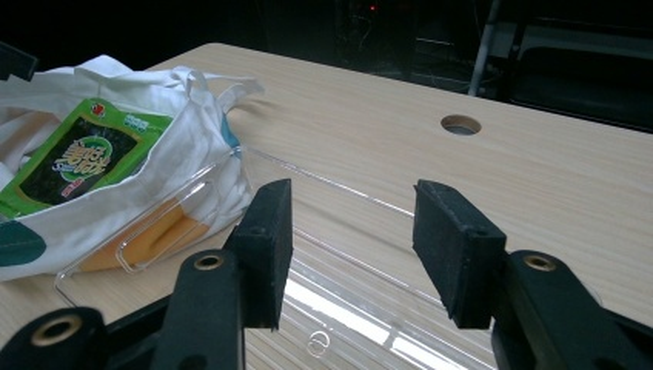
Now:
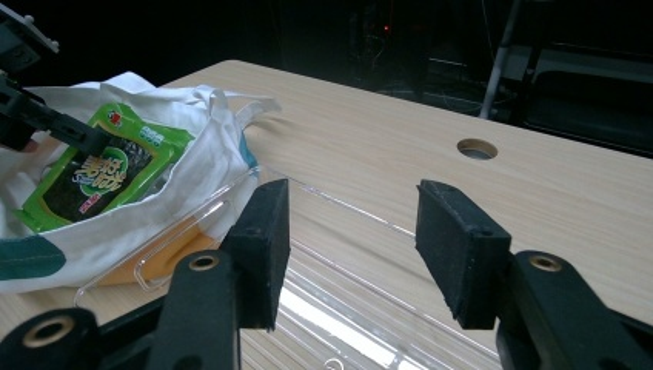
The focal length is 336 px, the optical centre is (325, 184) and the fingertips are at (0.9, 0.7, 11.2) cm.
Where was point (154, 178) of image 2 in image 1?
[138, 161]
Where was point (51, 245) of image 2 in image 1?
[29, 231]
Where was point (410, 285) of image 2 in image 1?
[395, 260]
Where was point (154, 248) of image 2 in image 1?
[136, 230]
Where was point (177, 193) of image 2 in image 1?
[157, 174]
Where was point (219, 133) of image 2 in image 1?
[199, 114]
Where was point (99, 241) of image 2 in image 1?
[79, 225]
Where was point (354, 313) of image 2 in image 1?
[341, 289]
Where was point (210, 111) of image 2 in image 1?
[188, 93]
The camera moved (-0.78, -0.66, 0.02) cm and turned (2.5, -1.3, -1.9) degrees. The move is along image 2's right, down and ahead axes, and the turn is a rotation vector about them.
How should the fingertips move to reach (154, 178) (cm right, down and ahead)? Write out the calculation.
Match in image 1: (138, 161)
Lens distortion: small
Corrected for the turn = (138, 161) rotated by (-2.5, 1.3, 1.9) degrees = (149, 170)
Parallax in y = 170 − 178 = -8 px, too small to triangulate
Estimated depth ≈ 31.1 cm
Right of the camera = (x − centre x) × depth ÷ focal length = (154 − 325) × 31.1 ÷ 336 = -15.8 cm
Down from the camera = (y − centre y) × depth ÷ focal length = (178 − 184) × 31.1 ÷ 336 = -0.6 cm
From the fingertips = (right, down, depth) − fingertips = (-15.8, -0.6, 31.1) − (0.9, 0.7, 11.2) = (-16.7, -1.3, 19.9) cm
Between the fingers? no
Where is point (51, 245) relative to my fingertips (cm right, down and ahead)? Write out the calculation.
Match in image 1: (29, 231)
Lens distortion: small
Corrected for the turn = (29, 231) rotated by (-2.5, 1.3, 1.9) degrees = (39, 235)
Parallax in x = 39 − 51 = -12 px
Pixels from centre = 39 − 325 = -286 px
Depth = (focal length × move right − pixels from centre × move ahead) ÷ parallax = (336 × (-0.78) − (-286) × 0.02) ÷ (-12) = (-262.08 − (-5.72)) ÷ (-12) = -256.36 ÷ (-12) = 21.4 cm
Right of the camera ≈ -17.7 cm
Down from the camera ≈ 3.9 cm
From the fingertips = (right, down, depth) − fingertips = (-17.7, 3.9, 21.4) − (0.9, 0.7, 11.2) = (-18.6, 3.2, 10.2) cm
Between the fingers? no
